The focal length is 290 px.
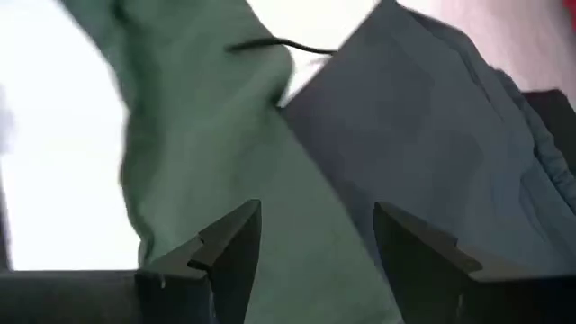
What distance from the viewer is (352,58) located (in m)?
0.302

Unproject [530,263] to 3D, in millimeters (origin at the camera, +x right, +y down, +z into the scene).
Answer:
(226, 93, 270)

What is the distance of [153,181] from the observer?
28.9 centimetres

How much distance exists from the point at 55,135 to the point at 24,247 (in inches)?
4.47

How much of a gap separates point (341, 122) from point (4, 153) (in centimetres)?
34.6

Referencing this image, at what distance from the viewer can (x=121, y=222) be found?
28.8 centimetres

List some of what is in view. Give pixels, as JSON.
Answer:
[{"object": "green cloth", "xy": [199, 154]}]

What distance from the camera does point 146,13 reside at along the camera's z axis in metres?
0.306

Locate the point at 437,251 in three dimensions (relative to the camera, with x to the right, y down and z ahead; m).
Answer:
(0.035, 0.020, 0.068)

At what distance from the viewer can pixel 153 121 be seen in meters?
0.300

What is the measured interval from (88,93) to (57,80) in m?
0.039

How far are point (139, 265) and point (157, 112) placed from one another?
0.153 meters

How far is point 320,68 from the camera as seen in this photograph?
305 millimetres

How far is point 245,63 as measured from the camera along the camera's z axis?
0.296 m

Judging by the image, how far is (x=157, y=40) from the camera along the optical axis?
308 mm
